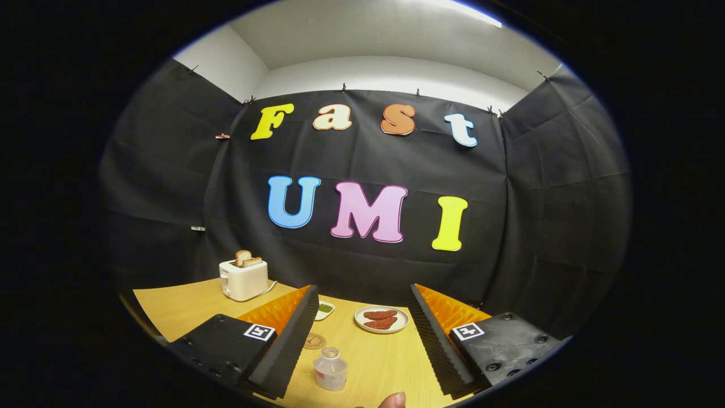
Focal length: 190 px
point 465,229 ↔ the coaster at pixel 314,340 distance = 808 mm
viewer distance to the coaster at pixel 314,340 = 376 mm
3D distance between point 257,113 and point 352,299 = 1596 mm
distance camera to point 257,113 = 1057 mm
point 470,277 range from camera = 768 mm
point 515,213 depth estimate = 734 mm
